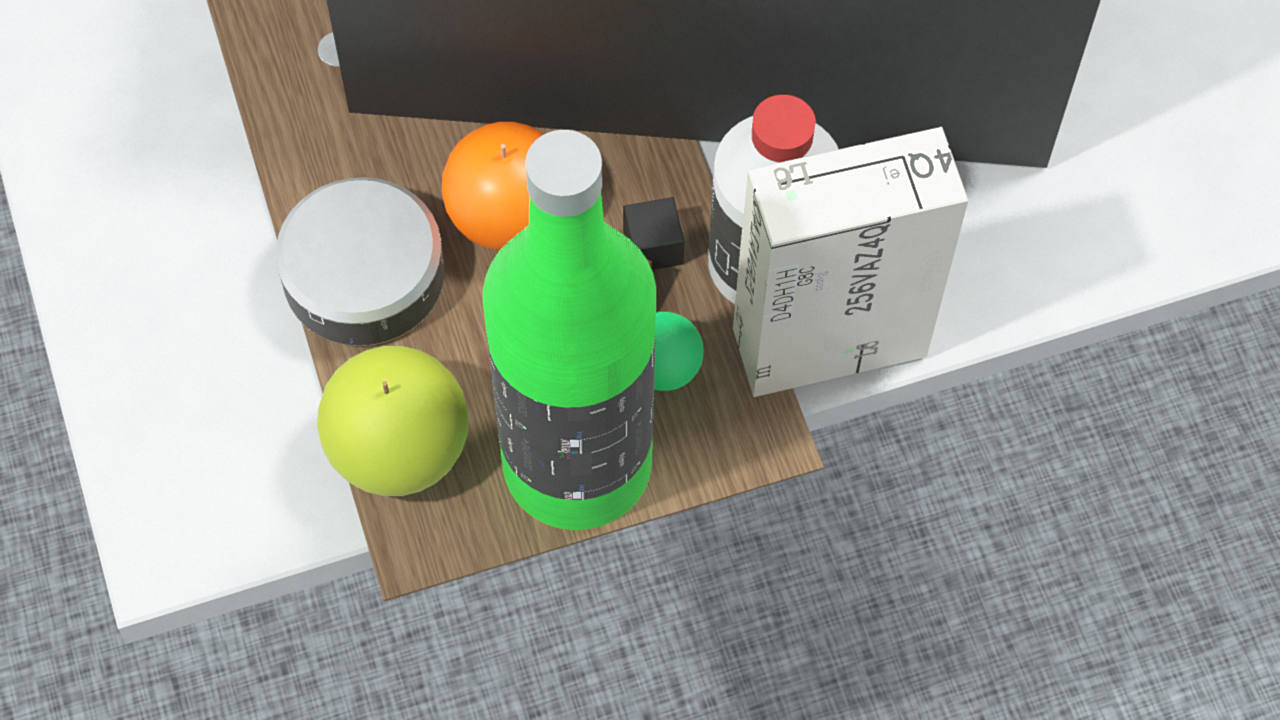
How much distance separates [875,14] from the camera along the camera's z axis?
1.17m

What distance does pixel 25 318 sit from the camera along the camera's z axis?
7.346 ft

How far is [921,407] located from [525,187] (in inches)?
41.35

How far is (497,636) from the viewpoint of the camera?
2.11m

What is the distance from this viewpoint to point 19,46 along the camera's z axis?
1319 mm

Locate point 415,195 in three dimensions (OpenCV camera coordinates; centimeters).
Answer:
(-11.7, -8.6, 124.1)

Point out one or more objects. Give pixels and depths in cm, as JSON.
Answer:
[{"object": "bottle", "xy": [571, 346], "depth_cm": 101.7}, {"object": "can", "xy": [360, 261], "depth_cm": 122.0}]

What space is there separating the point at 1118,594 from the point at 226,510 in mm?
1132

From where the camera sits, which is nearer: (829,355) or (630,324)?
(630,324)

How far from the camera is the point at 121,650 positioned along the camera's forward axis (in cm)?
210.0

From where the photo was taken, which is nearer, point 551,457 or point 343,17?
point 551,457

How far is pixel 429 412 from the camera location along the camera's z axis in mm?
1153

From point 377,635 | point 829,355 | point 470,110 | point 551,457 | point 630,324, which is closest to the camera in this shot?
point 630,324

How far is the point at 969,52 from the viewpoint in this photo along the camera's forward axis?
119.2 cm

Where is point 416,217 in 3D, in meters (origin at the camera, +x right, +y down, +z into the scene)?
(-0.116, -0.074, 1.231)

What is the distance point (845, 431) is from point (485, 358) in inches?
39.30

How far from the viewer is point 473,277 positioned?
125.6 cm

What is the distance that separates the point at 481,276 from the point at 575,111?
104mm
